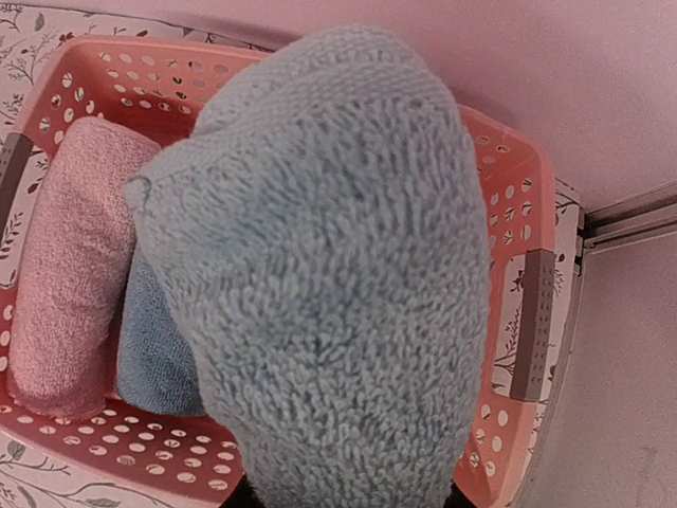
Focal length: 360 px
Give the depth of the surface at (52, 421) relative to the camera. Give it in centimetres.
Estimated at 12.3 cm.
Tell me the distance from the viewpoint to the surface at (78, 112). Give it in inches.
That's 6.6 in.
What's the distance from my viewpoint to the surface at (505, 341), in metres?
Around 0.184 m.
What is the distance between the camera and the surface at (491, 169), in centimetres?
I'd say 21.4 cm.
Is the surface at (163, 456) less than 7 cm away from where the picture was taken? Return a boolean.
false
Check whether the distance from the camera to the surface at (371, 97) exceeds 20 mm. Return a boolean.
true
